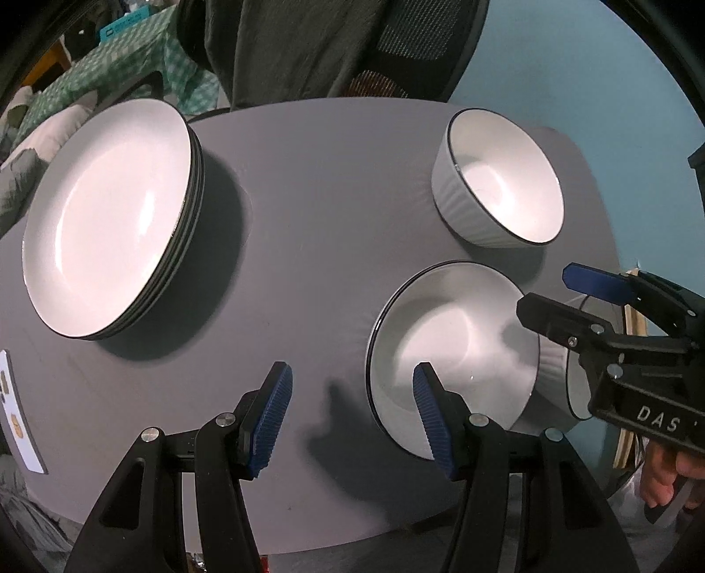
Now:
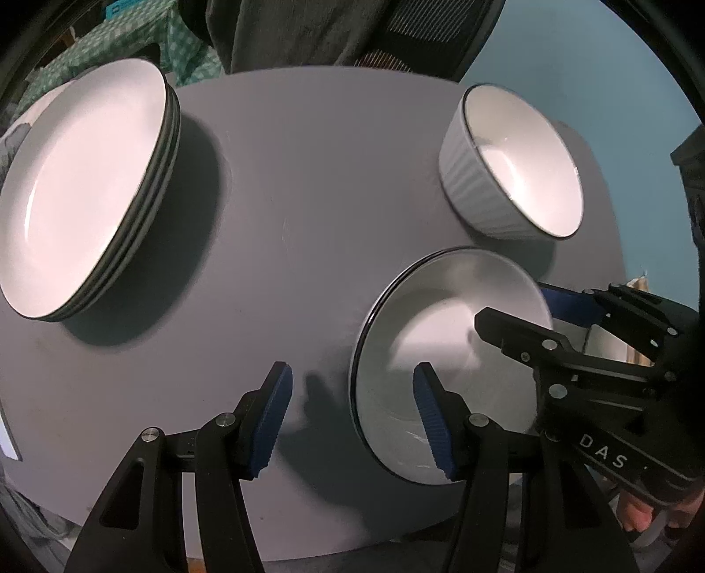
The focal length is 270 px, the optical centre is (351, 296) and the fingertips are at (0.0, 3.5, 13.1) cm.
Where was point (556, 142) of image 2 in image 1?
[540, 155]
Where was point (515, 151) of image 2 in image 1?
[502, 166]
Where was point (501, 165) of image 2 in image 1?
[489, 181]
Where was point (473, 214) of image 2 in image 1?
[463, 229]
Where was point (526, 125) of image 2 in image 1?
[512, 142]
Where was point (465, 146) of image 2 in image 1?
[450, 176]
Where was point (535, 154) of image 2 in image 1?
[521, 168]
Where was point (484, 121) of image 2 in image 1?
[472, 142]
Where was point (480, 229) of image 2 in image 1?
[470, 240]
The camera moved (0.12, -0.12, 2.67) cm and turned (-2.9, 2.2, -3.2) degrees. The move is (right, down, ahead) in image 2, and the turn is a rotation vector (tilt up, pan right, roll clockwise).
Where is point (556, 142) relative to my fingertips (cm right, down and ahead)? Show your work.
In image 1: (540, 155)
Lens distortion: too large to triangulate
Depth ≈ 12.9 cm
Right of the camera ≈ 14.9 cm
Down from the camera ≈ -11.2 cm
From the fingertips = (right, down, depth) − fingertips = (14.9, -11.2, 12.9) − (0.0, 3.5, 13.1) = (14.9, -14.7, -0.2) cm
Between the fingers? no
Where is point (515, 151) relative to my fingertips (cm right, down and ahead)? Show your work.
In image 1: (502, 166)
Lens distortion: too large to triangulate
Depth ≈ 16.0 cm
Right of the camera ≈ 12.8 cm
Down from the camera ≈ -11.4 cm
From the fingertips = (right, down, depth) − fingertips = (12.8, -11.4, 16.0) − (0.0, 3.5, 13.1) = (12.8, -14.9, 2.9) cm
Between the fingers? no
